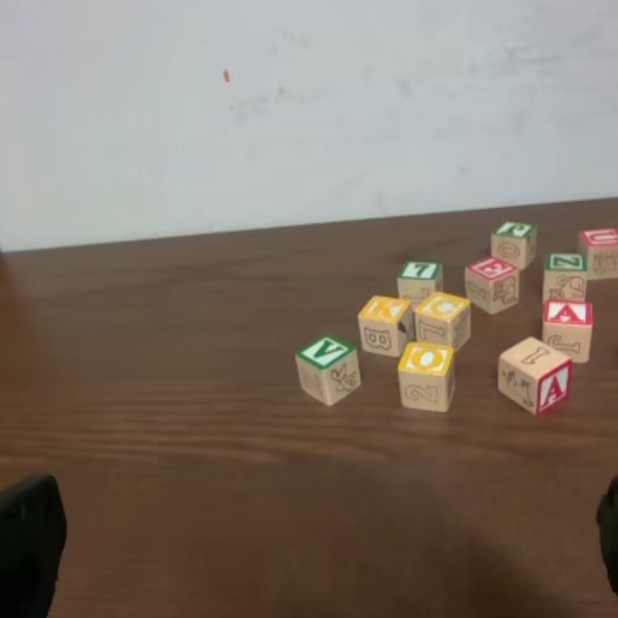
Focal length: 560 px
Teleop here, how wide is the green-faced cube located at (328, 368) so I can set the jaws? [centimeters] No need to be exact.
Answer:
4 centimeters
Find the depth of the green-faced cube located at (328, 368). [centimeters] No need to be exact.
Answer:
35 centimeters
